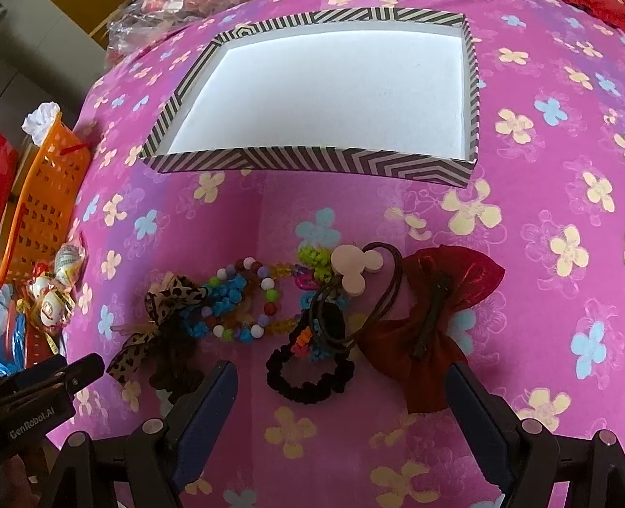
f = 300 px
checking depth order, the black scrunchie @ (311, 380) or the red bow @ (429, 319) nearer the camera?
The red bow.
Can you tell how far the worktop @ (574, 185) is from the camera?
Its depth is about 17.1 centimetres.
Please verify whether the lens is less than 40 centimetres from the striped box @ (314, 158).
yes
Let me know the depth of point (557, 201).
Roughly 17.3 centimetres from the viewpoint.
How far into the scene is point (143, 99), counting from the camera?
Roughly 40.3 centimetres.
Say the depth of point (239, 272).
About 23.0 centimetres from the camera.
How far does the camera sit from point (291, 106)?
Close to 27.5 centimetres.
